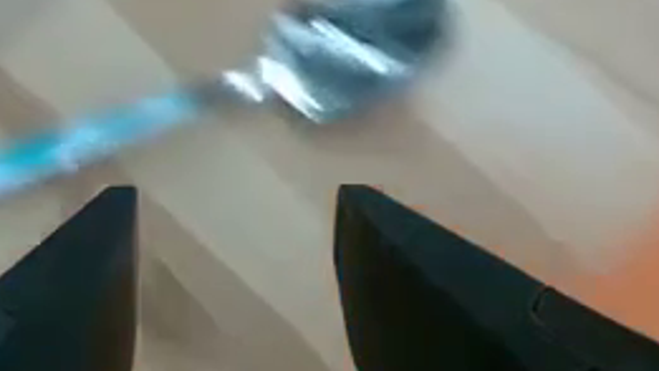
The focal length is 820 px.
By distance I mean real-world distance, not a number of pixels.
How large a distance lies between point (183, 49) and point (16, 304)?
0.674 feet

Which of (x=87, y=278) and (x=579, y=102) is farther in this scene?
(x=579, y=102)

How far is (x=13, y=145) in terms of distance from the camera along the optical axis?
257 mm

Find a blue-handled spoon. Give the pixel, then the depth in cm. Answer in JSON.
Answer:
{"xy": [130, 132], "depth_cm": 25.5}

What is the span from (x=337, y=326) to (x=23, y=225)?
0.331ft

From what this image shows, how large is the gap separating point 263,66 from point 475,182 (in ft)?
0.241

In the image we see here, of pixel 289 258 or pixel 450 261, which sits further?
pixel 289 258

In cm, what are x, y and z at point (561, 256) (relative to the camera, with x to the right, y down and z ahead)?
(6.4, 1.9, 25.4)

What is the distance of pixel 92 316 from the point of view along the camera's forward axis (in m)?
0.070

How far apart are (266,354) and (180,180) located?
0.191ft

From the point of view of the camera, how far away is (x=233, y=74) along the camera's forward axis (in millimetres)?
264

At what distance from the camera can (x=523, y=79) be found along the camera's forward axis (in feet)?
0.875

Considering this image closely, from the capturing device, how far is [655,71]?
0.268 metres

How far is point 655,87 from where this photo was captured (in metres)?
0.267

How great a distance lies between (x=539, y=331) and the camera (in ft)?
0.243

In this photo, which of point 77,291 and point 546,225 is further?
point 546,225

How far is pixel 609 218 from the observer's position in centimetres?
25.7

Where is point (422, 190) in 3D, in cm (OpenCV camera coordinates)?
(2.7, 0.1, 25.8)
